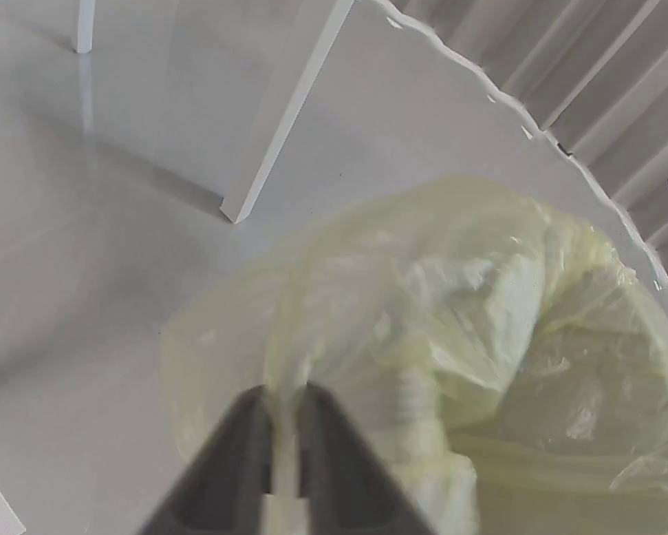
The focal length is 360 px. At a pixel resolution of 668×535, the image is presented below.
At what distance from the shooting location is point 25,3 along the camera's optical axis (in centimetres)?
37.2

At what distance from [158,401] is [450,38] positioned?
4.346 ft

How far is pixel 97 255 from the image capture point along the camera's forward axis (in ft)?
0.96

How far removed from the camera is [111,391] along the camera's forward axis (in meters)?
0.25

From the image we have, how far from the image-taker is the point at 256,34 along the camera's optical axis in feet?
2.05

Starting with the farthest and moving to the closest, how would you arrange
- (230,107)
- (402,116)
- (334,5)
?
(402,116), (230,107), (334,5)

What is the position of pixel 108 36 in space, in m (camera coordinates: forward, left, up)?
(0.431, 0.363, 0.372)

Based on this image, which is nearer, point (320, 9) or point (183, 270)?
point (320, 9)

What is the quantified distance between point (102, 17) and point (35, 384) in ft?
1.98

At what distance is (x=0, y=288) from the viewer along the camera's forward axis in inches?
9.14

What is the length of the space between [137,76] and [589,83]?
4.336 ft

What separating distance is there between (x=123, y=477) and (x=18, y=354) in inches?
5.11

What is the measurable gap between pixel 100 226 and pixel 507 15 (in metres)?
1.33

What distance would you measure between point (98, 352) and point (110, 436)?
0.230ft

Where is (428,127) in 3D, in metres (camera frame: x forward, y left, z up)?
(0.732, -0.212, 0.293)

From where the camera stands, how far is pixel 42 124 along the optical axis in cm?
31.4

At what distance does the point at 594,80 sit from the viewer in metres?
0.96

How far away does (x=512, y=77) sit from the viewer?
3.457 ft

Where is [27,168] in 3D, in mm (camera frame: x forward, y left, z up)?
(285, 324, 95)

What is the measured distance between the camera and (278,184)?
0.45 metres

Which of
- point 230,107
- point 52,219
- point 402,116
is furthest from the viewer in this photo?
point 402,116

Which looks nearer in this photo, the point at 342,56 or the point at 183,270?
the point at 183,270

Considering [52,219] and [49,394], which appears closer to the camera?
[49,394]
